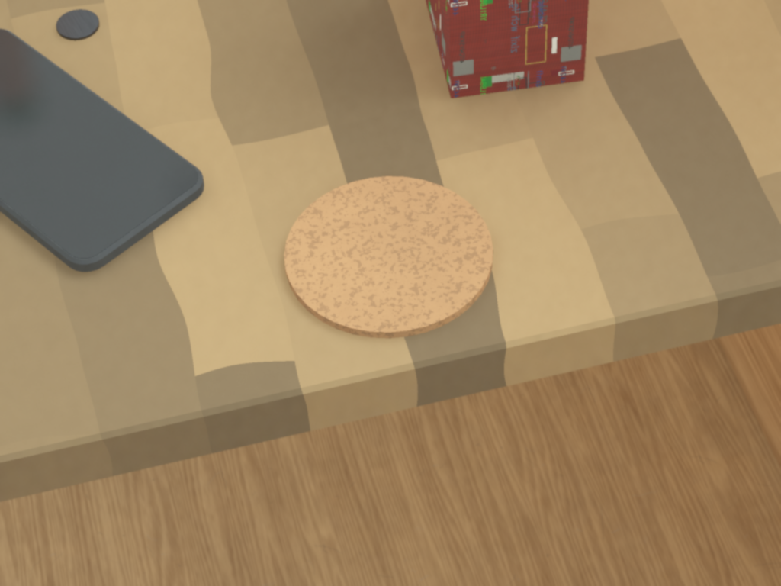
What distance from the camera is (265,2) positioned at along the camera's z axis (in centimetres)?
94.7

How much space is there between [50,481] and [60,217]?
12.5 cm

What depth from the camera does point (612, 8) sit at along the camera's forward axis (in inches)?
36.82

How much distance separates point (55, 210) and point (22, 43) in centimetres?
11.4

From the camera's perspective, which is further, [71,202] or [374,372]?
[71,202]

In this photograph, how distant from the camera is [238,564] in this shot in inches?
64.65

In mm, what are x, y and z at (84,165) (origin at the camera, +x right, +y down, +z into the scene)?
(-139, -57, 866)

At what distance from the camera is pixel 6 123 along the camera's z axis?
0.885 metres

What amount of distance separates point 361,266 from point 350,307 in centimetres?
2.3

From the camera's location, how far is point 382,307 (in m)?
0.811

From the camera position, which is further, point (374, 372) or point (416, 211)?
point (416, 211)

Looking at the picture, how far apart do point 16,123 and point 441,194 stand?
0.202 m

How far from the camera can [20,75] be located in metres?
0.907

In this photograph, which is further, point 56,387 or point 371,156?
point 371,156

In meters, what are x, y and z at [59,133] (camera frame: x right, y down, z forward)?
(-0.152, -0.073, 0.880)

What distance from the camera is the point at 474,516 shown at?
166.6 centimetres

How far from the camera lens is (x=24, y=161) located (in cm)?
86.9

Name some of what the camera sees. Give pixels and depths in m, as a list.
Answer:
- coin (78,24): 0.938 m
